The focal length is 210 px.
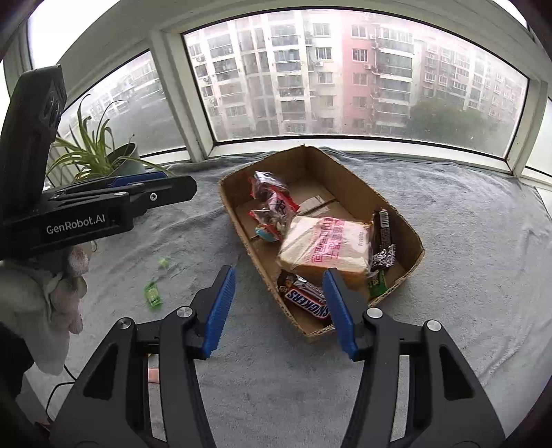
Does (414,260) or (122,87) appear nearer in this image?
(414,260)

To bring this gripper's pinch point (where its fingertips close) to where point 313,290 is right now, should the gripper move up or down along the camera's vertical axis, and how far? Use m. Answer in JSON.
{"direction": "down", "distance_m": 0.039}

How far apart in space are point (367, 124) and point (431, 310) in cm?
36.7

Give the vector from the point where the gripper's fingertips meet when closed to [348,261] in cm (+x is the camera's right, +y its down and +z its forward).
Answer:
(7.5, 0.9, 8.6)

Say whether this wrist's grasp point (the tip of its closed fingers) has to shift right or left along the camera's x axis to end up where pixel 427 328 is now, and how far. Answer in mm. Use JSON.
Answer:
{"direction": "right", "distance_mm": 53}

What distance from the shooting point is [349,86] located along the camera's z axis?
336mm

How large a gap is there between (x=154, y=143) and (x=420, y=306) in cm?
66.0

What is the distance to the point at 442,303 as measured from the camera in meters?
0.20

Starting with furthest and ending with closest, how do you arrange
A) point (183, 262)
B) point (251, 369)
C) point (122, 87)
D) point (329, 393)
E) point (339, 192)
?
point (122, 87), point (339, 192), point (183, 262), point (251, 369), point (329, 393)

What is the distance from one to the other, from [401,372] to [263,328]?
0.17 m

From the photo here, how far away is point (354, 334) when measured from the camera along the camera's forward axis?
0.06m

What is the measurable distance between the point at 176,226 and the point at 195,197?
2.91 inches

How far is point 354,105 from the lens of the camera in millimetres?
363

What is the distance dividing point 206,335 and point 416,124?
1.654ft

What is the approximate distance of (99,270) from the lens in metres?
0.30

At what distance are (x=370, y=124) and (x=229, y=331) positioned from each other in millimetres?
449

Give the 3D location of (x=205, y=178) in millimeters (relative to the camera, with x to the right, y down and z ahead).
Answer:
(-151, -83, 424)

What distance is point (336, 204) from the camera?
32.5 centimetres

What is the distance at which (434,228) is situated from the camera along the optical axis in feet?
0.88

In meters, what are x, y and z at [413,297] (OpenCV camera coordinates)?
(0.171, 0.099, 0.213)

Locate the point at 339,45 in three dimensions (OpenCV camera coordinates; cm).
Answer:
(11.2, -30.9, 27.4)

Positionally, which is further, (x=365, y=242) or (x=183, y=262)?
(x=183, y=262)

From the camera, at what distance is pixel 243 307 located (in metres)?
0.24

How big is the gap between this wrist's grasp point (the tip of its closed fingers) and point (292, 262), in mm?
104

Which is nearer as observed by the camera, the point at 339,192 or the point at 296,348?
the point at 296,348

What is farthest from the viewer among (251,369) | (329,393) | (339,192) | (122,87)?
(122,87)

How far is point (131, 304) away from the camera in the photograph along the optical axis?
254 mm
